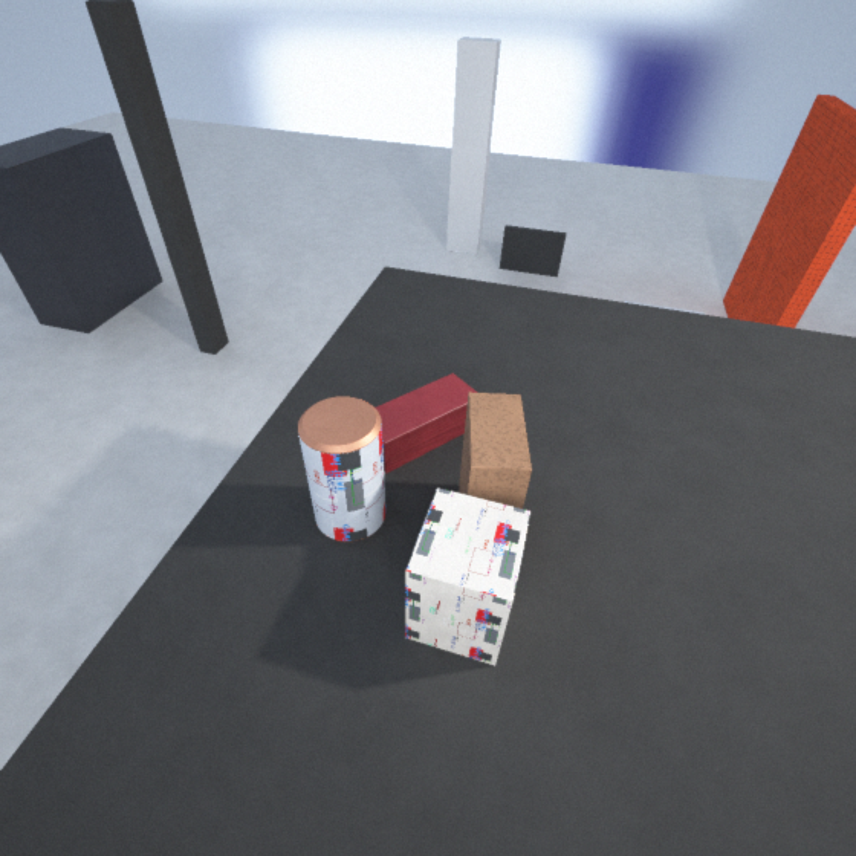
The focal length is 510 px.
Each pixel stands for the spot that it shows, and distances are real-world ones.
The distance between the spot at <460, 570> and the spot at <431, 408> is 9.1 inches.
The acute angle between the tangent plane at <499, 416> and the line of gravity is 90°.
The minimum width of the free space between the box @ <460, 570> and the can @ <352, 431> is 2.3 inches.
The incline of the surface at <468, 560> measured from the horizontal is 0°.
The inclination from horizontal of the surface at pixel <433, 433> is 90°.
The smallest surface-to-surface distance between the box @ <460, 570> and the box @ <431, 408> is 4.4 inches.
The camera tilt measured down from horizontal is 43°.
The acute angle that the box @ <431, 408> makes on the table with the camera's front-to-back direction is 52°.
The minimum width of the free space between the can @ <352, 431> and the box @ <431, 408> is 1.1 inches.
